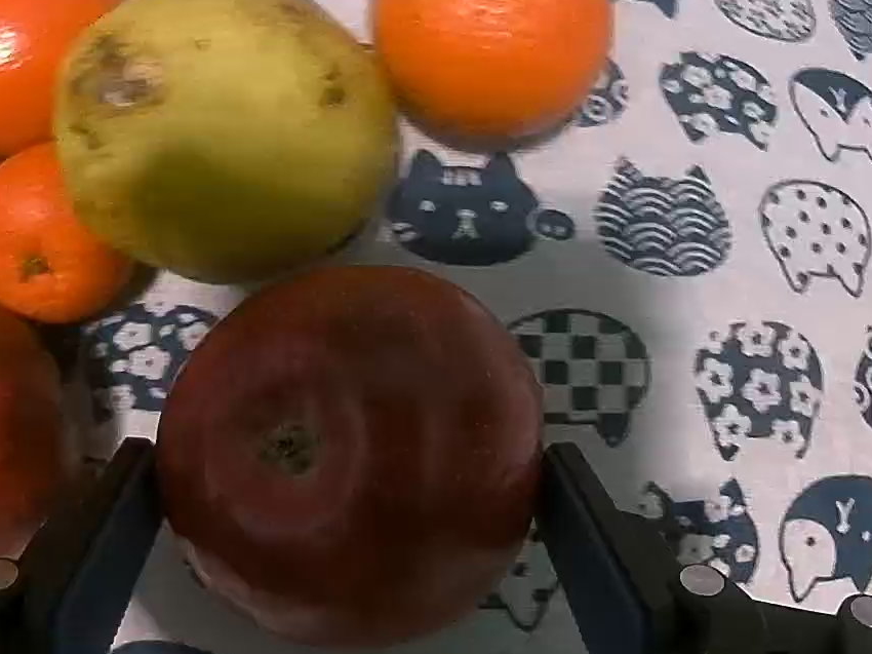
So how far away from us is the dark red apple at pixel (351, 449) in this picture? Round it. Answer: 3 in.
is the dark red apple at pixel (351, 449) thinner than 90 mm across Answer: Yes.
